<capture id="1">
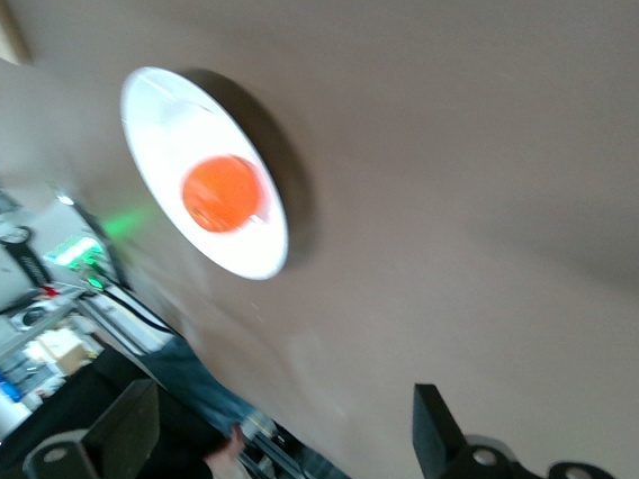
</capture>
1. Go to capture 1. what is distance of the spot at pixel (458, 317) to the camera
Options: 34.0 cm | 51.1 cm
34.0 cm
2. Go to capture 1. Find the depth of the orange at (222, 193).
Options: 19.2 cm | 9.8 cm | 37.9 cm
37.9 cm
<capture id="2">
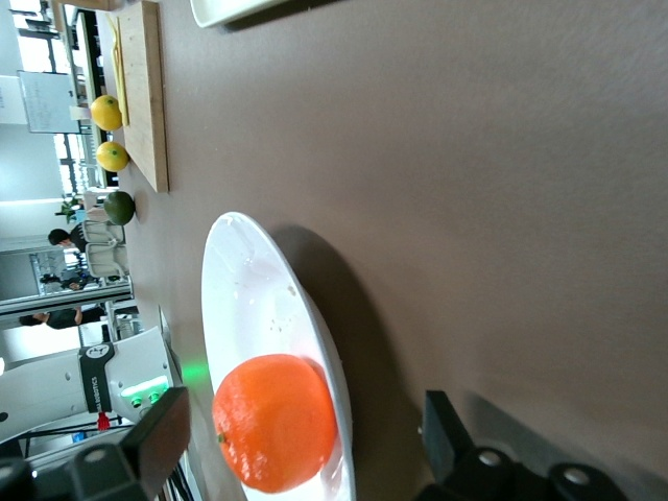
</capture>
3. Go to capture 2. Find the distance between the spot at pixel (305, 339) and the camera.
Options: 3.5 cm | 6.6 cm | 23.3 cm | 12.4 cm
23.3 cm
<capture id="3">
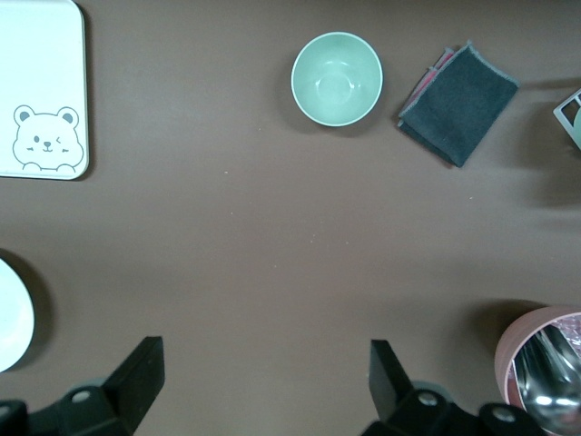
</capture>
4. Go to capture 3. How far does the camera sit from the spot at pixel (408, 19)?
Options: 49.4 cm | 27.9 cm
49.4 cm
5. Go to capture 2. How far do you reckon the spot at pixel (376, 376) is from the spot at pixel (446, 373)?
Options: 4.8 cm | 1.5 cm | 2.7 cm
4.8 cm
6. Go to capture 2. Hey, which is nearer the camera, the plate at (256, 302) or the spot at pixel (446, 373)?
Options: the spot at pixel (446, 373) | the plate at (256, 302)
the spot at pixel (446, 373)
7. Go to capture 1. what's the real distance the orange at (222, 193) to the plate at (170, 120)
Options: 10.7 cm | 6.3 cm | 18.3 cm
10.7 cm
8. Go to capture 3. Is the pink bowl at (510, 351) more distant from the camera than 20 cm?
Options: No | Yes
Yes
